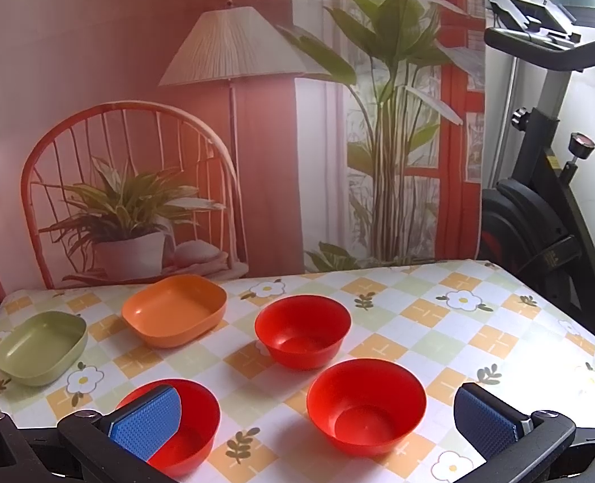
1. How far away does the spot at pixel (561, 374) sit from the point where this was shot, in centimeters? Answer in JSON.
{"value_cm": 44.9}
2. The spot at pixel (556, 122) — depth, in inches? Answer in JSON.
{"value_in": 29.4}
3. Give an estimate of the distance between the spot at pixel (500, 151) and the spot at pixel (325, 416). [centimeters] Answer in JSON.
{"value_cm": 103.4}
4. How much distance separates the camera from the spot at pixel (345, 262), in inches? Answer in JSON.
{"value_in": 34.8}
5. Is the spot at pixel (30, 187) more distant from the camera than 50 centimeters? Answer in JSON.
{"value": true}
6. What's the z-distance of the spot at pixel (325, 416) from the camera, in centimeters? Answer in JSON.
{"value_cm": 41.4}
